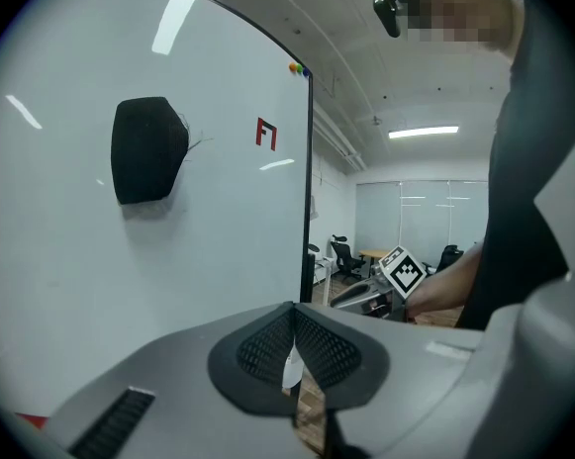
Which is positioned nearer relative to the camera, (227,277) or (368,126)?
(227,277)

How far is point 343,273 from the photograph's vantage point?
321.6cm

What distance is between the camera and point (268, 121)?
0.842 feet

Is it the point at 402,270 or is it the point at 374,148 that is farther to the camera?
the point at 374,148

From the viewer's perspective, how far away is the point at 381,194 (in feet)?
10.190

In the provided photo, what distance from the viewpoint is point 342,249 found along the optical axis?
9.627 feet

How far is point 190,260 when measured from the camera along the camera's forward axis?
178mm

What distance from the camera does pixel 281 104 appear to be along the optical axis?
27.7 cm

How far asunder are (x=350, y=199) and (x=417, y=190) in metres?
1.557

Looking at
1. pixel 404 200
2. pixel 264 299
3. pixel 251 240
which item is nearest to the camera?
pixel 251 240

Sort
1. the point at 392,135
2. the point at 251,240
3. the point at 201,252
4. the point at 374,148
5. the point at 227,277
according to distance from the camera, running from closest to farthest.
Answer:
the point at 201,252
the point at 227,277
the point at 251,240
the point at 392,135
the point at 374,148

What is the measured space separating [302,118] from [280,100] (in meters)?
0.081

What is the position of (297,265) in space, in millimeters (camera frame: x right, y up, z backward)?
(24, -87, -351)

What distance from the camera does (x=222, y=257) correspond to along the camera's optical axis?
0.699ft

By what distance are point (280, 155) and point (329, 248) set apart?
9.779 ft

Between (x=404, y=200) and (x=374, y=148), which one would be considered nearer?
(x=404, y=200)

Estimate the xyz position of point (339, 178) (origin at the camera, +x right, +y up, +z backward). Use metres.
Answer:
(1.242, 1.211, -3.332)

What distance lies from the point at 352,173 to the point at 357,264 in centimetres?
225.0

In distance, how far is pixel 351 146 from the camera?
2474 millimetres

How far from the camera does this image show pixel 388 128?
84.76 inches

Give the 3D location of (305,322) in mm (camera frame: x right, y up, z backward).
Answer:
(11, -60, -87)

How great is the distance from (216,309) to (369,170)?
4.026 m

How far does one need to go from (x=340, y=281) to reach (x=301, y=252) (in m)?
3.143
